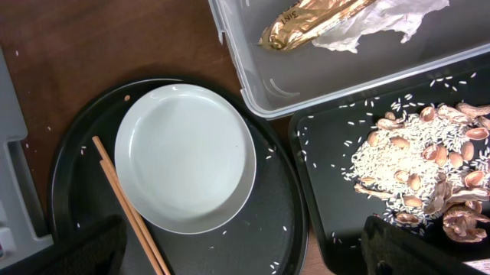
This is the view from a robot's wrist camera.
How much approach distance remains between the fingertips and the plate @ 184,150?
approx. 213 mm
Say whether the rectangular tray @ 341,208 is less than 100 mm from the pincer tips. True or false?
false
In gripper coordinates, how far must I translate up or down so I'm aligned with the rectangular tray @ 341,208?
126 mm down
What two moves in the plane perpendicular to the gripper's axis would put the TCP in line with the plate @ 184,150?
77 mm to the left, 78 mm down
